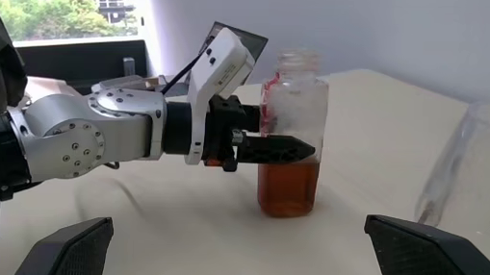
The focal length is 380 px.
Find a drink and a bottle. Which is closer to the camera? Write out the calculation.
Drink: at (287, 186), depth ≈ 37.2 cm
Bottle: at (296, 97), depth ≈ 33.7 cm
Depths: 33.7 < 37.2
Closer: bottle
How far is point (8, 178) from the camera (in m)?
0.293
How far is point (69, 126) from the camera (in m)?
0.294
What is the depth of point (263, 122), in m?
0.357
